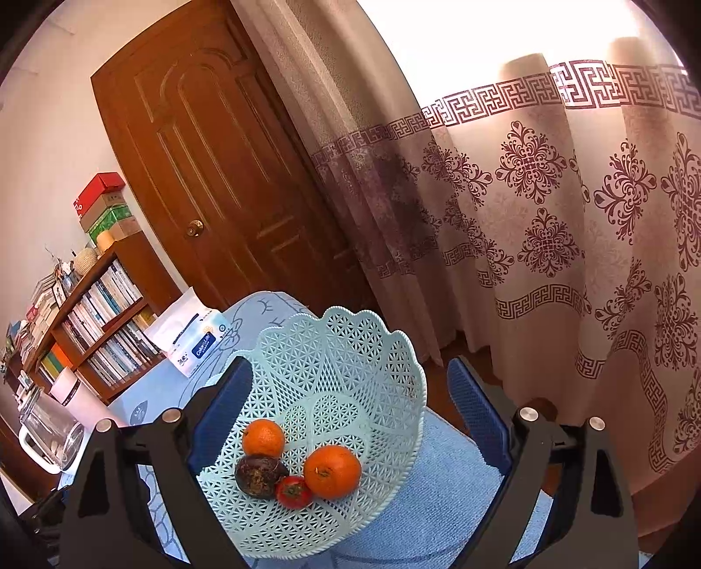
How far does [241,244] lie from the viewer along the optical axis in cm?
110.5

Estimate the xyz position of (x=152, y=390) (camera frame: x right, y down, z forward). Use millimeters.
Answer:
(-373, 197, 385)

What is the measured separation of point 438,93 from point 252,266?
1.025 m

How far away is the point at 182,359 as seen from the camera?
0.362 metres

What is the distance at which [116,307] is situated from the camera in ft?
2.925

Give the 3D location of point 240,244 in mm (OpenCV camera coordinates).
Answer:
(-471, -183, 1103)

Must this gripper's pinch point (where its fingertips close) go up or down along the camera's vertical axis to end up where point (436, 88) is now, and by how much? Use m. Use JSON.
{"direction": "up", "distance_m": 0.348}

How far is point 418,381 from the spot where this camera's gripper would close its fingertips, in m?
0.050

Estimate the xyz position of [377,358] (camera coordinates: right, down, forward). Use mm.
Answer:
(24, 57, 209)

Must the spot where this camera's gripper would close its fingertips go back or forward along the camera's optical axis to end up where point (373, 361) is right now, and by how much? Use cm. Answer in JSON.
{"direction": "forward", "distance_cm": 8.4}

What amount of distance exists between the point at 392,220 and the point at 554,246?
443mm

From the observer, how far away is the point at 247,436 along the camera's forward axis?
0.179 metres

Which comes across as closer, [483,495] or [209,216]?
[483,495]

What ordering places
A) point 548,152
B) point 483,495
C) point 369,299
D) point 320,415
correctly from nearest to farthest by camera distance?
point 483,495, point 320,415, point 548,152, point 369,299

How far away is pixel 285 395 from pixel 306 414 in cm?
3.6

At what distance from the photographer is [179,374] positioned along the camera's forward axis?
391 mm

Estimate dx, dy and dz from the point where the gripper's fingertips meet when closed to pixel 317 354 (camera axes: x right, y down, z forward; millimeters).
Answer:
(-31, 28, 123)

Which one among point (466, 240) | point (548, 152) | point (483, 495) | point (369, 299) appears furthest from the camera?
point (369, 299)

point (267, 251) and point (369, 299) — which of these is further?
point (369, 299)

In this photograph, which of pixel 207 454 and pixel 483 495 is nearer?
pixel 207 454

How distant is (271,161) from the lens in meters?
1.006

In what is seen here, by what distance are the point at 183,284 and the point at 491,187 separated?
1.251 meters

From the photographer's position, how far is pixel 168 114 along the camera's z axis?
79.5cm

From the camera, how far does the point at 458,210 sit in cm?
68.9

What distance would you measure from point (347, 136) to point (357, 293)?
0.797 m

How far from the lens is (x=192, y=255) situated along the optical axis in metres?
1.067

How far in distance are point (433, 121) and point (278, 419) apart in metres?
0.551
